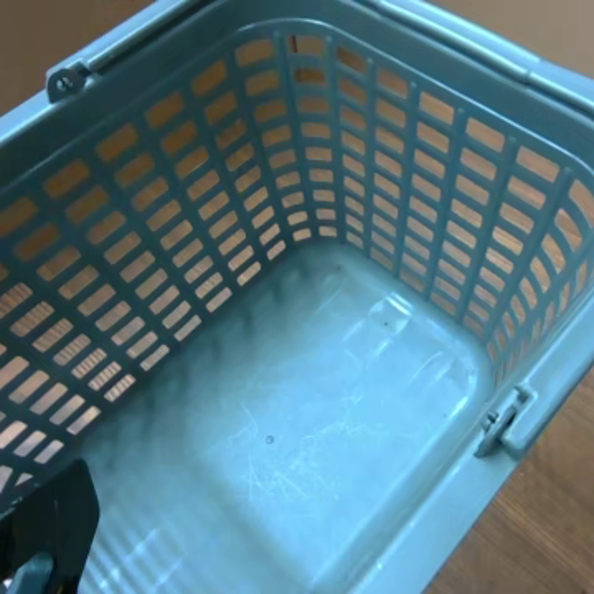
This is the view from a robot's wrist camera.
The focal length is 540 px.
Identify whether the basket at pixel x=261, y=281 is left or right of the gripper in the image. Left
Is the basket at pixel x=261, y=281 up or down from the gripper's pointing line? Down
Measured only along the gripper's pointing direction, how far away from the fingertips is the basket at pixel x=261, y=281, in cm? 38.5 centimetres
